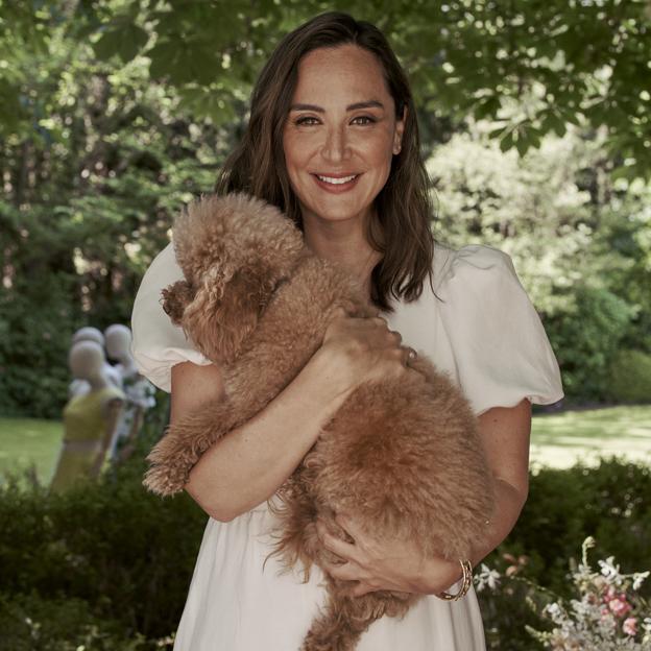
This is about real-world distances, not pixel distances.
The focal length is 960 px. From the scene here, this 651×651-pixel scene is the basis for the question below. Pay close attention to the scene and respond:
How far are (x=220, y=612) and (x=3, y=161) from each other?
68.3ft

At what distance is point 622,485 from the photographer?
23.6 feet

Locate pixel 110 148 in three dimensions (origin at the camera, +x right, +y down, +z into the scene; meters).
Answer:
(-5.06, -4.15, 22.48)

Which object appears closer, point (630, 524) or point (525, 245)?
point (630, 524)

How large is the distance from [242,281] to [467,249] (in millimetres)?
773

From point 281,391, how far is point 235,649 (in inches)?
25.4

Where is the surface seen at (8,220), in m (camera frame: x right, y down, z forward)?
(-7.03, -2.33, 21.25)

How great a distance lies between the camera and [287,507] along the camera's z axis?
2223mm

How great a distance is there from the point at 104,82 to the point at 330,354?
21018 mm

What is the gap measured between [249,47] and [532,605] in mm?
4219

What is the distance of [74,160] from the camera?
72.4 feet

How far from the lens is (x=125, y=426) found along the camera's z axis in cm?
904

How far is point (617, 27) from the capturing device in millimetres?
5684

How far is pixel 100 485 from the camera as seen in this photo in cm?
621

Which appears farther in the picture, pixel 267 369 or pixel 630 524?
pixel 630 524

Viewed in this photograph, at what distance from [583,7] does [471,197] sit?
18.7 metres

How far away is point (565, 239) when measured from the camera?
2409 cm

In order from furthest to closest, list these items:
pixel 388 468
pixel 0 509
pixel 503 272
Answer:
pixel 0 509
pixel 503 272
pixel 388 468

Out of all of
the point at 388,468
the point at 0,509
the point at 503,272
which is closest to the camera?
the point at 388,468

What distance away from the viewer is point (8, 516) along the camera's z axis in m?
5.71

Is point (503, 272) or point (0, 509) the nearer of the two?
point (503, 272)

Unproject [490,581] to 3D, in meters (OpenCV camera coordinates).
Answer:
(0.59, 0.91, 3.39)

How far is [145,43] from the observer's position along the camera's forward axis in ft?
16.9
